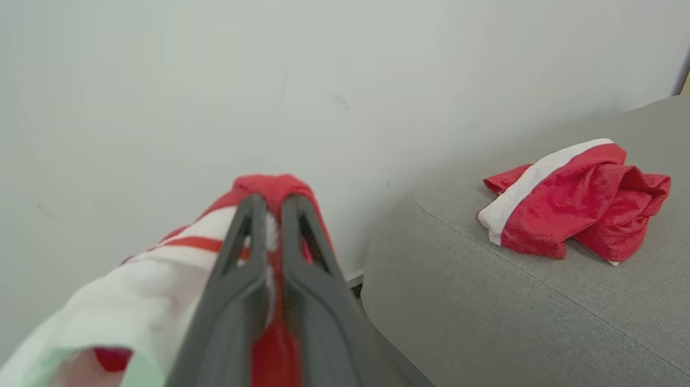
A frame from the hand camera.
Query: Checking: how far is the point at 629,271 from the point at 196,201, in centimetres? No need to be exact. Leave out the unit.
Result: 51
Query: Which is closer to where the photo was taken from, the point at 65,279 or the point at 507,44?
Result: point at 65,279
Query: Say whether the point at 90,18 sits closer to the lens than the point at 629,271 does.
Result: yes
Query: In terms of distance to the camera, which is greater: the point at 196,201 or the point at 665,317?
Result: point at 196,201
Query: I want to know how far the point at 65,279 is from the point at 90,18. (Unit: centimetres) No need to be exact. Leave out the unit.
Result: 32
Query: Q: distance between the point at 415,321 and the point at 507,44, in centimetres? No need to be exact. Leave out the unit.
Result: 55
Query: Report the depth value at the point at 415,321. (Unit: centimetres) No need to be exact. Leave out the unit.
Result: 65
